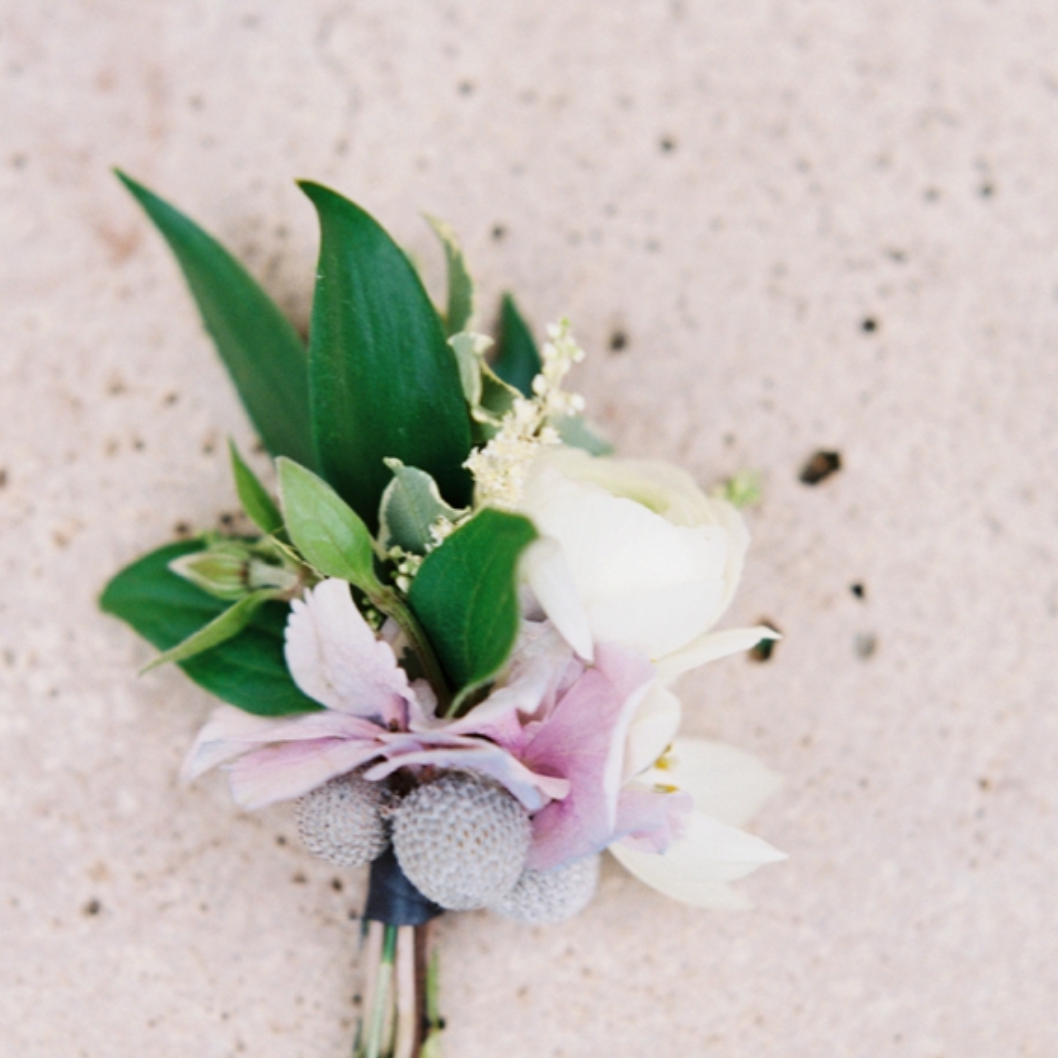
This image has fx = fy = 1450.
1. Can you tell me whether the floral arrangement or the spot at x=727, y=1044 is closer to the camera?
the floral arrangement
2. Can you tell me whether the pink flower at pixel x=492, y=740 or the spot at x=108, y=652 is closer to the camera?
the pink flower at pixel x=492, y=740
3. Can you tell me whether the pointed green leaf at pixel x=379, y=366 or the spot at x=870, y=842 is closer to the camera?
the pointed green leaf at pixel x=379, y=366
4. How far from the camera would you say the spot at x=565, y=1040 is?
around 210 millimetres
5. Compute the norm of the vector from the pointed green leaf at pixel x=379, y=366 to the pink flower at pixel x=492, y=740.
around 47 millimetres
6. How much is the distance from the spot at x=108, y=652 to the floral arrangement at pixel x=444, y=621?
around 67 millimetres
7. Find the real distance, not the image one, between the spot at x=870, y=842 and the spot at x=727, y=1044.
around 36 millimetres
